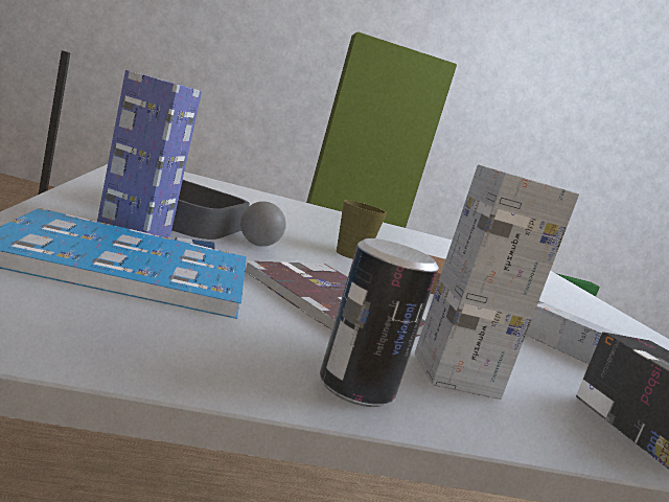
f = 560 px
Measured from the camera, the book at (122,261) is 550 mm away.
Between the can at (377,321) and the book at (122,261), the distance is 279 mm.
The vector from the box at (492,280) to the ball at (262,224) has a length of 388 mm.
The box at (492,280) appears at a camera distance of 493 mm.
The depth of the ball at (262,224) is 790 mm.
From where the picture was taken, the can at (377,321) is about 417 mm away.
